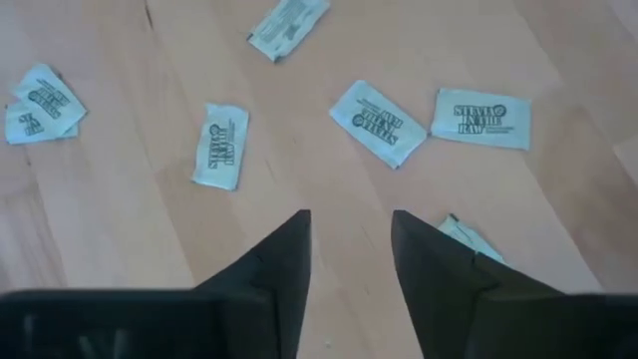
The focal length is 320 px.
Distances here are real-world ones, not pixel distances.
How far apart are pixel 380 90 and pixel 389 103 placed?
0.012 m

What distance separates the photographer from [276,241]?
0.083 m

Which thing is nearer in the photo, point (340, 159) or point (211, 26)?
point (340, 159)

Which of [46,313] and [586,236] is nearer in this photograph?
[46,313]

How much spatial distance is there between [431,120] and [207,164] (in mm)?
159

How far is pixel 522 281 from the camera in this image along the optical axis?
0.209 feet

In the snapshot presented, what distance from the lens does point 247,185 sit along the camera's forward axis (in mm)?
228

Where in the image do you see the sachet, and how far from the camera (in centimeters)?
(220, 147), 23.3 centimeters

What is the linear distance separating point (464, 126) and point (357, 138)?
70 millimetres

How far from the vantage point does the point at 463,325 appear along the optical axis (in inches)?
2.51

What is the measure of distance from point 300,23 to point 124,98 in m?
0.150

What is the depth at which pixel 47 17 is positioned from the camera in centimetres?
27.4

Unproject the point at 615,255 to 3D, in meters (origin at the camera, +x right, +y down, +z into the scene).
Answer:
(0.177, 0.045, 0.190)

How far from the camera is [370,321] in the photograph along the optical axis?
0.205 m

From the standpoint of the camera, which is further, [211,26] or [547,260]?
[211,26]

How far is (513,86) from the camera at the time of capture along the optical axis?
212 millimetres

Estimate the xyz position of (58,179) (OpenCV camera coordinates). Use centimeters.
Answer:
(-20.4, 0.0, 25.0)

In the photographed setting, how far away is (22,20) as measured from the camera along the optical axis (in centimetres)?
27.8
